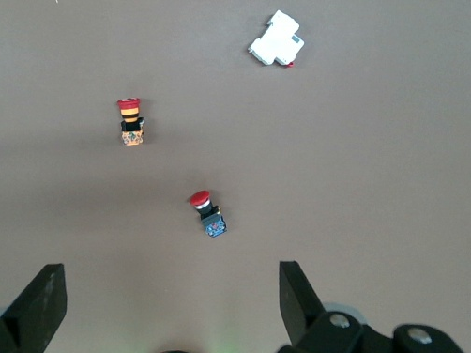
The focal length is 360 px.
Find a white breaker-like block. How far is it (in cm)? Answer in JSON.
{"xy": [279, 45], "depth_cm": 58.0}
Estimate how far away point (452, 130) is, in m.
0.635
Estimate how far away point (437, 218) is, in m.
0.663
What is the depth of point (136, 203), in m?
0.661
